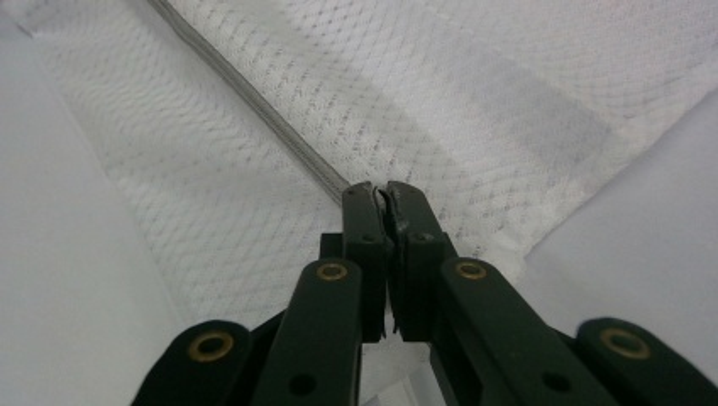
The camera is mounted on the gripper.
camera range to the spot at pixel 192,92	171 mm
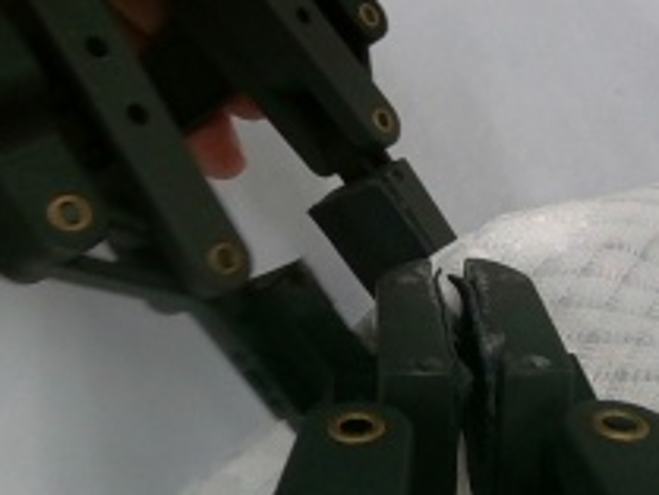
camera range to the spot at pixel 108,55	106 mm
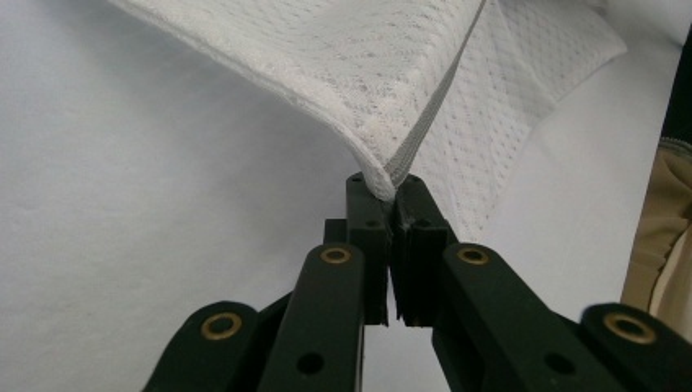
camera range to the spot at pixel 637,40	270 mm
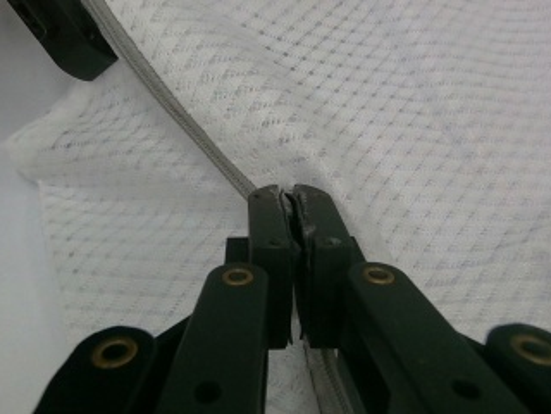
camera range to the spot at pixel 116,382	51 mm
